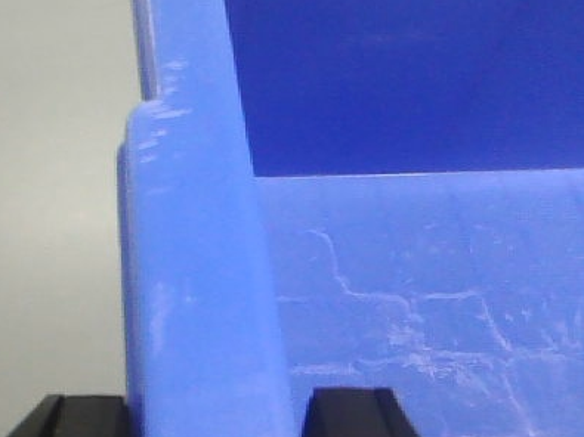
The estimated depth of the spot at pixel (513, 427) from the camera is 30 centimetres.
The depth of the spot at pixel (456, 205) is 35 centimetres.
The z-distance from the camera to the blue bin at pixel (414, 80) is 30 centimetres.
The difference in camera distance, the spot at pixel (189, 49) minus the spot at pixel (167, 399), is 4 centimetres.
Along the camera's viewing axis, the spot at pixel (153, 366) is 10 centimetres out.
The spot at pixel (544, 71) sits 31 centimetres from the camera.
The spot at pixel (334, 422) lies at roughly 10 centimetres from the camera.
